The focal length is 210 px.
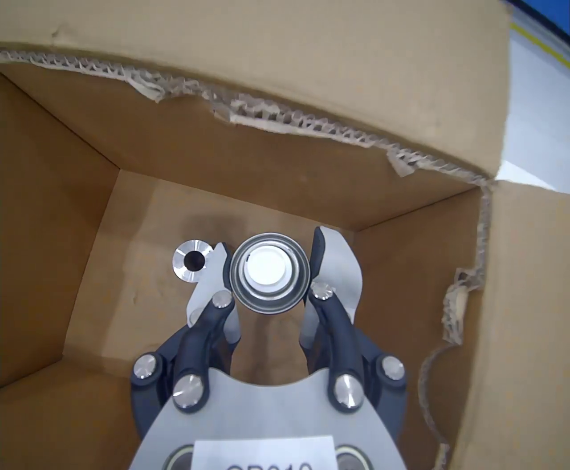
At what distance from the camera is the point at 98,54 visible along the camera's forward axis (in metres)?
0.094

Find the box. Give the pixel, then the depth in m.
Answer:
(311, 188), 0.174 m

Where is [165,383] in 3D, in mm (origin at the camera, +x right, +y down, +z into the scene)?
(-36, 47, 67)

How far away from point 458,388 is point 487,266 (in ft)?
0.205

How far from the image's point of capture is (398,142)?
0.106m

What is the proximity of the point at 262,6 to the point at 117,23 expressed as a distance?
72mm

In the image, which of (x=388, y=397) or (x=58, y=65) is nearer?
(x=388, y=397)

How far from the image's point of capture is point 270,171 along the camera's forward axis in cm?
16.1

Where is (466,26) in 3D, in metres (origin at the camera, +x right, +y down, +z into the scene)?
(0.109, -0.122, 0.108)

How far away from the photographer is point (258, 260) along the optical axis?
0.309 feet

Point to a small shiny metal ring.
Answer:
[192,267]

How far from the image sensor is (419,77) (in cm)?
10.5

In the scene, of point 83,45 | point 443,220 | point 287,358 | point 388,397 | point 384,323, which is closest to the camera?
point 388,397

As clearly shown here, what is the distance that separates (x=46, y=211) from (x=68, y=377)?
0.509 feet

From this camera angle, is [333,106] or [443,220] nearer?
[333,106]

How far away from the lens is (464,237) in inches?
4.53

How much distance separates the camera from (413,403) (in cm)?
12.3

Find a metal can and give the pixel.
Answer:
(269, 277)

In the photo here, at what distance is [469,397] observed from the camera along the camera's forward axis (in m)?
0.095

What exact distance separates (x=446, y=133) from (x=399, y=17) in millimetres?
69
